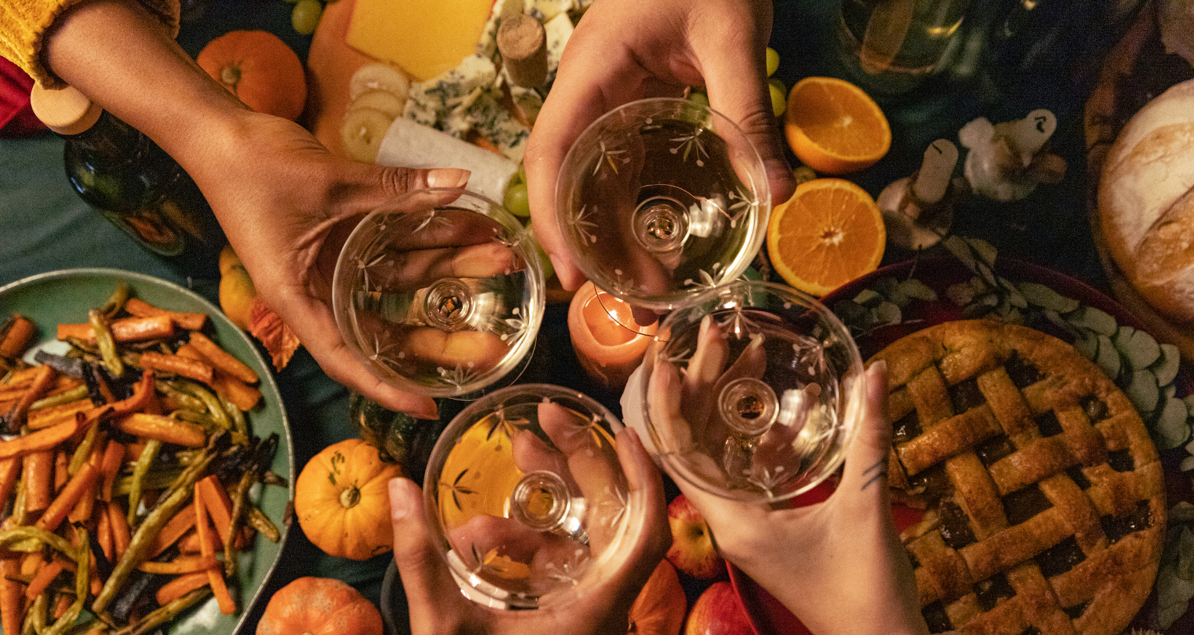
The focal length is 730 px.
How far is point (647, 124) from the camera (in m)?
0.34
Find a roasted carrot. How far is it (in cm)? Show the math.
Pixel: (211, 553)
Edges: (196, 484), (227, 614)
Apparent size = sqrt((227 - 196)**2 + (614 - 484)**2) = 134 px
Actual size ~ 7.6 cm
Distance = focal length * actual size / apparent size = 730 * 7.6 / 134 = 41.4 cm
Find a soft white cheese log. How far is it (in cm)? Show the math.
Pixel: (446, 154)
Edges: (385, 136), (509, 178)
Apparent size = sqrt((509 - 385)**2 + (178 - 136)**2) = 131 px
Actual size ~ 8.5 cm
Distance = focal length * actual size / apparent size = 730 * 8.5 / 131 = 47.4 cm
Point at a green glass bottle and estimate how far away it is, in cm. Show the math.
Pixel: (134, 183)
Edges: (36, 88), (217, 279)
Apparent size = sqrt((217 - 36)**2 + (279 - 88)**2) = 263 px
Actual size ~ 14.7 cm
Distance = focal length * actual size / apparent size = 730 * 14.7 / 263 = 40.8 cm
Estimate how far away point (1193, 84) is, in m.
0.41
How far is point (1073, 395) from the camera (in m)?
0.39
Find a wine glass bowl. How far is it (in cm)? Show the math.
Pixel: (754, 391)
Edges: (668, 465), (837, 319)
Apparent size = sqrt((837 - 668)**2 + (465 - 319)**2) = 223 px
Actual size ~ 10.7 cm
Distance = focal length * actual size / apparent size = 730 * 10.7 / 223 = 35.0 cm
